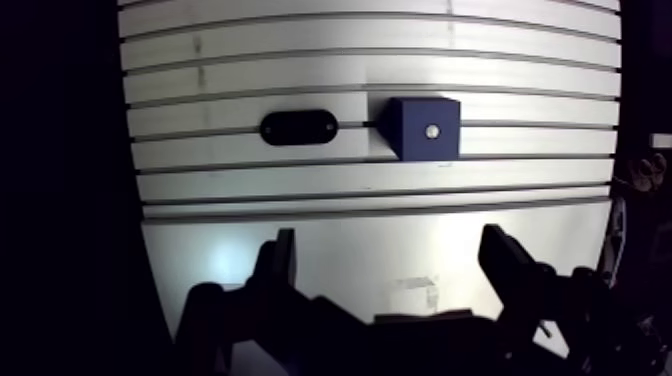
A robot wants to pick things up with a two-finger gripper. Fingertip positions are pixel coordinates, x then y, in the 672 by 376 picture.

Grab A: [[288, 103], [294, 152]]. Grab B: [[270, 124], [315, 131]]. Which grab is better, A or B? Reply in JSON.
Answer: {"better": "A", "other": "too_narrow"}

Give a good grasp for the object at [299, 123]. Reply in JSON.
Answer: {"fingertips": [[298, 102], [300, 153]]}

